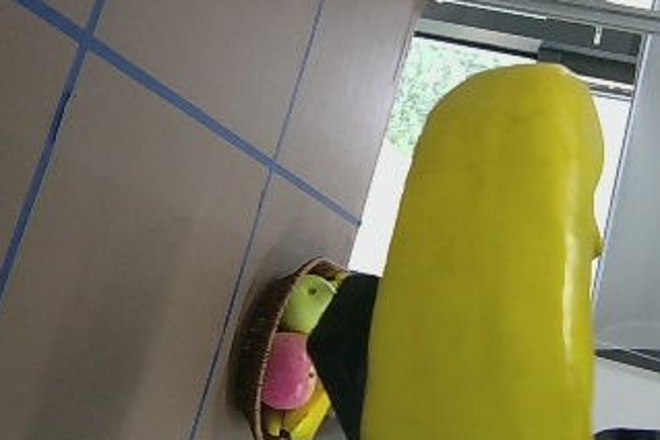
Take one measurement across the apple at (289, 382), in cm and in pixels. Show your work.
Actual size ≈ 8.3 cm
Edges: (289, 333), (289, 410)
Apparent size = 410 - 333 = 77 px
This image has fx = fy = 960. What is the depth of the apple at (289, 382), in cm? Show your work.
Depth = focal length × actual size / apparent size = 960 × 8.3 / 77 = 103.5 cm
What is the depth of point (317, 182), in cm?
119.4
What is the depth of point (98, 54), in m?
0.681
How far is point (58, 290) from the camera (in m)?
0.699
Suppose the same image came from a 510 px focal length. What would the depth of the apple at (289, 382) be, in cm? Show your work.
Depth = focal length × actual size / apparent size = 510 × 8.3 / 77 = 55.0 cm
